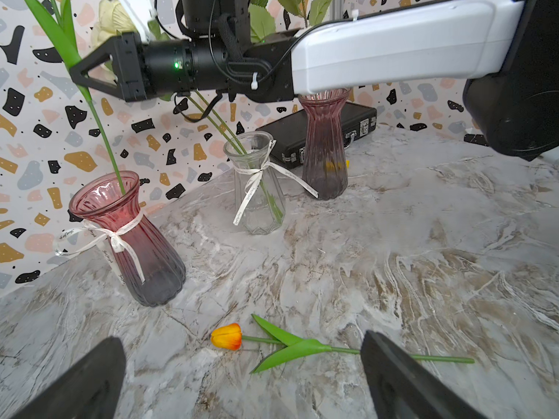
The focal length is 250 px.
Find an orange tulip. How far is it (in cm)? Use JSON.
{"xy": [226, 336], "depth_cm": 34.8}
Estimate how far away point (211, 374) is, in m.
0.35
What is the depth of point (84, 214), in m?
0.32
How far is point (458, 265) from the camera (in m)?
0.38
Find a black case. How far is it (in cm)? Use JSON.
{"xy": [288, 129], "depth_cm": 70.6}
